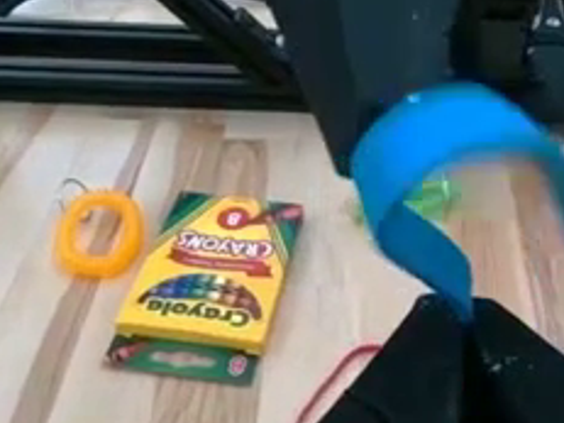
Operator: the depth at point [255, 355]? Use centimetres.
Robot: 37.7 centimetres.
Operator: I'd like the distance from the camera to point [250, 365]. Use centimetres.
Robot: 37.4 centimetres.
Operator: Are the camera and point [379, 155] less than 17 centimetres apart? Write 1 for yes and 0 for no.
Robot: 1
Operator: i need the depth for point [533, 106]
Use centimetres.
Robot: 48.4 centimetres.
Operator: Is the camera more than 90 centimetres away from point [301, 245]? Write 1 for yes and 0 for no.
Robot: 0
